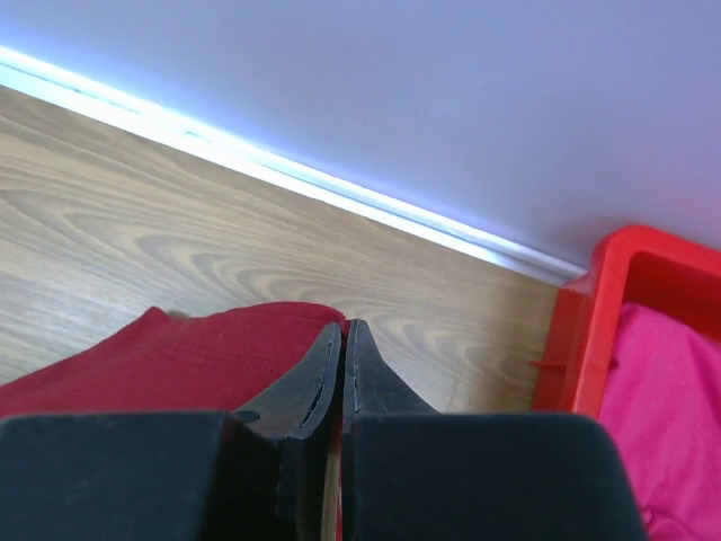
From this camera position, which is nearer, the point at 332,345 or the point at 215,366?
the point at 332,345

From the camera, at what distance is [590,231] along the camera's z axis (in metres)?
0.260

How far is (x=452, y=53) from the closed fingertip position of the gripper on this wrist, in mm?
106

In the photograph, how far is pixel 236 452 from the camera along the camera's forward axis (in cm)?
3.6

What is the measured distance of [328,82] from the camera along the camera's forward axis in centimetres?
20.1

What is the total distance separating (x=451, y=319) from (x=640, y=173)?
0.437 ft

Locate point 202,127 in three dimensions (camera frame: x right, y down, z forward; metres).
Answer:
(-0.105, -0.095, 0.289)

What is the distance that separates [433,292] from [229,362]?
132mm

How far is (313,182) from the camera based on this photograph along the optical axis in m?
0.293

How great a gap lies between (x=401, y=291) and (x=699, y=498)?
0.663ft

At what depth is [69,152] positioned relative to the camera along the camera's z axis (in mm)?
281

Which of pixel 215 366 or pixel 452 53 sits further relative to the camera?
pixel 215 366

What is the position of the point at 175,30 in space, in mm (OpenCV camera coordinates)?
(-86, -111, 201)

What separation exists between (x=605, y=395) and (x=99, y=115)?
1.147 feet

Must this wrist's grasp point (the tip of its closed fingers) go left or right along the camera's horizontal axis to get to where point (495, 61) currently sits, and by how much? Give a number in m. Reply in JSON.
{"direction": "right", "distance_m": 0.052}

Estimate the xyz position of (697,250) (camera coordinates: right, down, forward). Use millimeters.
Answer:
(170, -12, 224)

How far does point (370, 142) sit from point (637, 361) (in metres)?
0.190

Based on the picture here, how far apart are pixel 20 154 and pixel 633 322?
382mm

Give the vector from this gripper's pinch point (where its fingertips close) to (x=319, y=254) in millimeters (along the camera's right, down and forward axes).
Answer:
(-22, -32, 134)

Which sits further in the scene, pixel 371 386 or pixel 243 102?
pixel 243 102

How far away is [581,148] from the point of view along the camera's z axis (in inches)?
7.41

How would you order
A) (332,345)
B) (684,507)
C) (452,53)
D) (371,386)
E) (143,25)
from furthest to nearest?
1. (684,507)
2. (143,25)
3. (452,53)
4. (332,345)
5. (371,386)

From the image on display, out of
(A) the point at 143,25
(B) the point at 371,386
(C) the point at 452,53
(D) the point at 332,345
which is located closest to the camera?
(B) the point at 371,386

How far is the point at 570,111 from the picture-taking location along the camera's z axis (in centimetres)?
16.8

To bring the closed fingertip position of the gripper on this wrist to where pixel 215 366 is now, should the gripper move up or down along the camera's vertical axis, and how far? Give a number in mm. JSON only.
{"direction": "down", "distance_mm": 35}

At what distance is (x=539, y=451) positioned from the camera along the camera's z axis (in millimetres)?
32

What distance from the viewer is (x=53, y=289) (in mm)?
262
